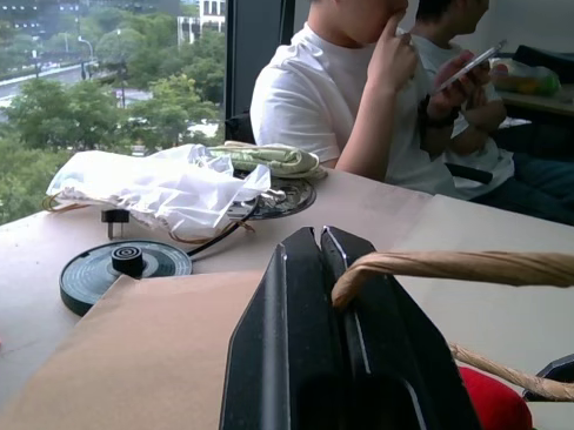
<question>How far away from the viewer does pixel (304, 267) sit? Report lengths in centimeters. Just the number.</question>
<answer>7.4</answer>
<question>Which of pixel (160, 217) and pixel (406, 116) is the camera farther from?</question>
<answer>pixel (406, 116)</answer>
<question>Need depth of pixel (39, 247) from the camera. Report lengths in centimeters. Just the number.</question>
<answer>47.3</answer>
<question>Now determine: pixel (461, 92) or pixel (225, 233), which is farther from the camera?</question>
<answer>pixel (461, 92)</answer>
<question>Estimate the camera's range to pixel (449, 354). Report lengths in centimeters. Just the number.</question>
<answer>6.2</answer>
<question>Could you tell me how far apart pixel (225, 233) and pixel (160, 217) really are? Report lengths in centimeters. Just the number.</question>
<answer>6.9</answer>
